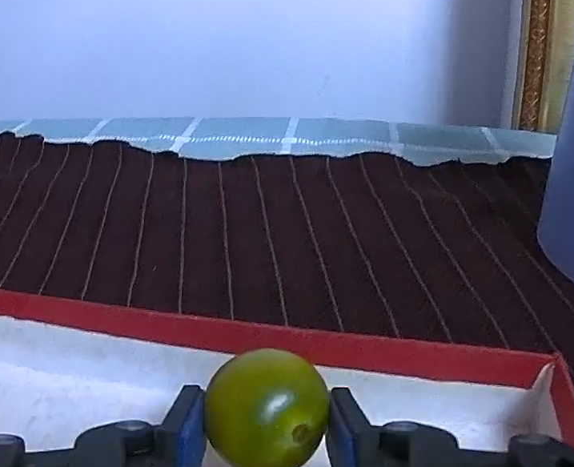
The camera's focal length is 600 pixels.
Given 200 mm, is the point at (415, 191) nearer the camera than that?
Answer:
nope
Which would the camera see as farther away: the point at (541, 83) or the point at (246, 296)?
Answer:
the point at (541, 83)
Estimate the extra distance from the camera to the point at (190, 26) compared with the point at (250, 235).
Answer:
~412 mm
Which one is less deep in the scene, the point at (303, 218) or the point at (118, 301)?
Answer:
the point at (118, 301)
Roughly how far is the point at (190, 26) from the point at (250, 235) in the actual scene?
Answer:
~508 mm
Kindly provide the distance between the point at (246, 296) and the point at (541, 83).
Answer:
~457 mm
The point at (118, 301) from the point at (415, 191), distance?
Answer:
~212 mm
